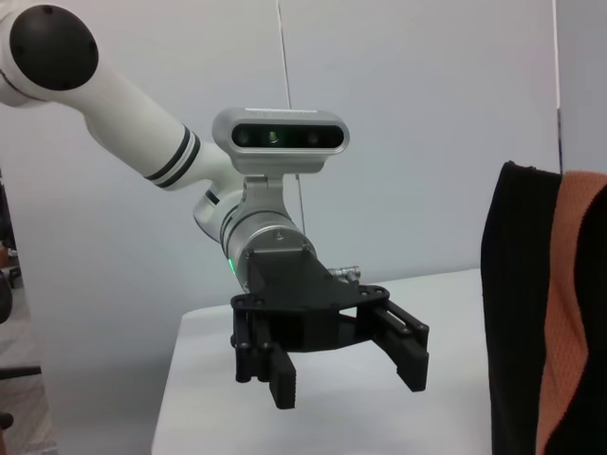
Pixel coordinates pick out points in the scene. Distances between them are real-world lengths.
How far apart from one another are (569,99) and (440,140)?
0.662ft

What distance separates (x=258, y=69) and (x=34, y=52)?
0.421 m

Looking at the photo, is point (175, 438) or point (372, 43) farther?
point (372, 43)

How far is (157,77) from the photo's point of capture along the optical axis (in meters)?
0.797

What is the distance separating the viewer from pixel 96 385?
0.843m

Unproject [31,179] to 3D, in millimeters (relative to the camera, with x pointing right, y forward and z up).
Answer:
(-381, 794, 67)

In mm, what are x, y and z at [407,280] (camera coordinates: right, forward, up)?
(149, 884, -79)

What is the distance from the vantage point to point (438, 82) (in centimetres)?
85.9

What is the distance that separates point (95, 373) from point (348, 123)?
1.705 ft

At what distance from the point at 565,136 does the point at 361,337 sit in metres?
0.657

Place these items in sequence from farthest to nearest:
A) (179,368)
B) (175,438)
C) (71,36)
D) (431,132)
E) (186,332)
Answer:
(431,132) → (186,332) → (179,368) → (175,438) → (71,36)

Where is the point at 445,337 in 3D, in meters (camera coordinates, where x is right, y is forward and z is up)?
(0.152, 0.650, -0.123)

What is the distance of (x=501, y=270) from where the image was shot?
258 millimetres

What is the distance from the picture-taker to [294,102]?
83.0cm

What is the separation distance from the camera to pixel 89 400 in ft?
2.768

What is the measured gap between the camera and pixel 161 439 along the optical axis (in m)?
0.504

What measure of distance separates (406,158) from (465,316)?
0.271 meters

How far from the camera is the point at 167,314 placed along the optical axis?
84.5 centimetres

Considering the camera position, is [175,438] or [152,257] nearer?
[175,438]

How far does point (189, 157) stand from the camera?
0.535 metres

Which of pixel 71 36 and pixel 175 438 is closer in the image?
pixel 71 36

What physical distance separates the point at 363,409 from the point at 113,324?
463mm

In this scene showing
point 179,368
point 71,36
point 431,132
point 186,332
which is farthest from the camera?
point 431,132
